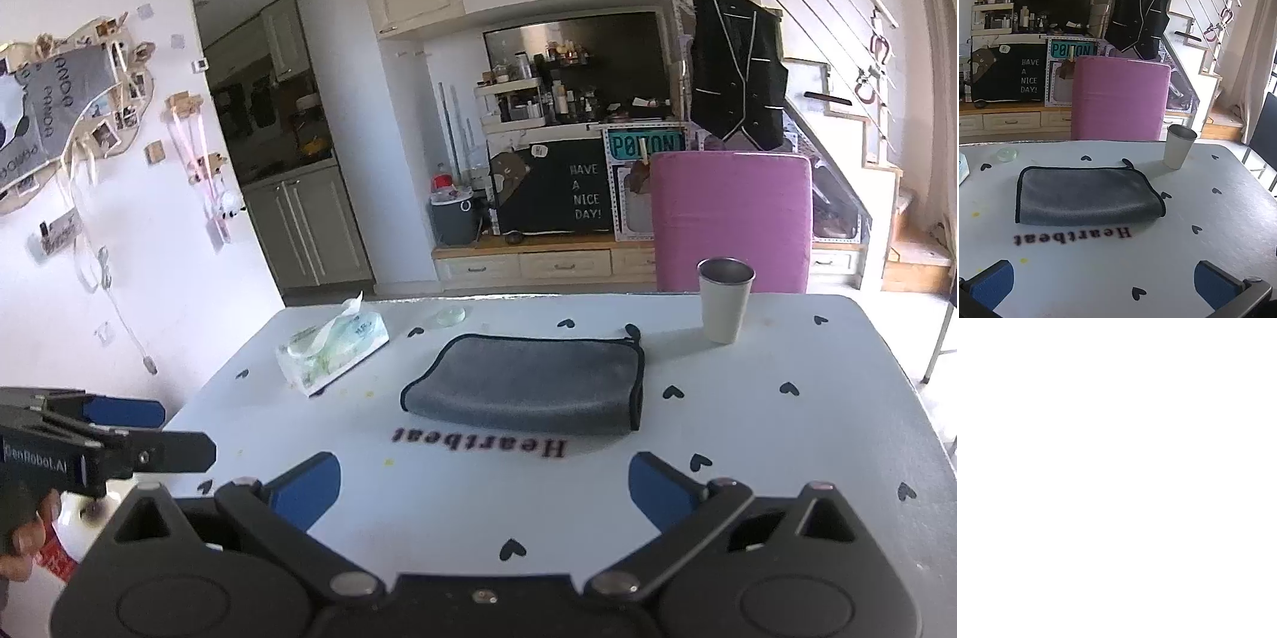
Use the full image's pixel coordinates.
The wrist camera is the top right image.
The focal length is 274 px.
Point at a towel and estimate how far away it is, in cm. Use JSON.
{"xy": [1087, 195], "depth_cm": 57.9}
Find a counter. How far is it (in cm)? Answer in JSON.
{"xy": [1068, 279], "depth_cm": 43.3}
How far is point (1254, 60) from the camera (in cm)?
244.5
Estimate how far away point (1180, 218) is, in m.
0.588
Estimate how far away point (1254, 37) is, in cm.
237.2
